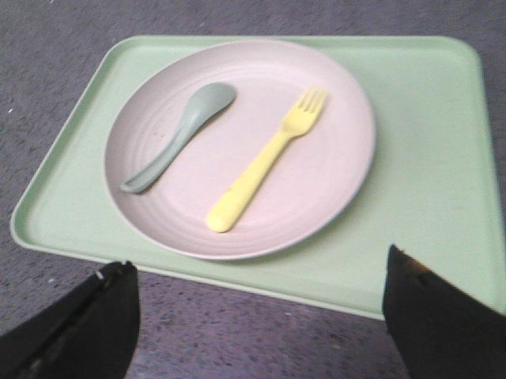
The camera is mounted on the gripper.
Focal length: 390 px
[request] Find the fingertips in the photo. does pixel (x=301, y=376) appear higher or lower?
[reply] lower
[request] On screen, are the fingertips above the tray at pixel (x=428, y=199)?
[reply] no
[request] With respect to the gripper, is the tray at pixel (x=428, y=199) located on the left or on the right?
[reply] right
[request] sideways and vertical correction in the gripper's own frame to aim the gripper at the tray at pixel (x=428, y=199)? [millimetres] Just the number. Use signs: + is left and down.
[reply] (-126, 43)
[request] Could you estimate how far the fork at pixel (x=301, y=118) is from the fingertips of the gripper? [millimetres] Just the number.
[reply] 245
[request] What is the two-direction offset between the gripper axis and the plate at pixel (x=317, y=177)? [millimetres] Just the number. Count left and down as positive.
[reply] (-50, 37)
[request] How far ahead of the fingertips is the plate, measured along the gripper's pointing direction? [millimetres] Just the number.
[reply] 197
